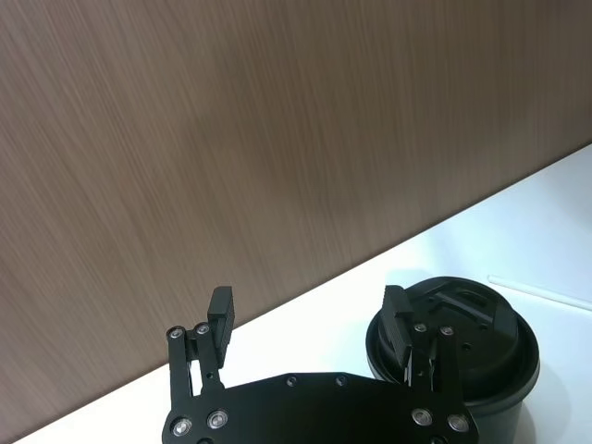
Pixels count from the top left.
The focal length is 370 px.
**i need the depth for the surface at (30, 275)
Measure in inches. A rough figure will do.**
12 in

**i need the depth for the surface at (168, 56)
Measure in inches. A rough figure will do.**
12 in

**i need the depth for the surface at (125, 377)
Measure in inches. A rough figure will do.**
15 in

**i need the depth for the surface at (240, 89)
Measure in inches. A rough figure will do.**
13 in

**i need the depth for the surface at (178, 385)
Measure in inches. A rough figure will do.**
5 in

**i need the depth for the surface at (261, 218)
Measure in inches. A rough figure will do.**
15 in

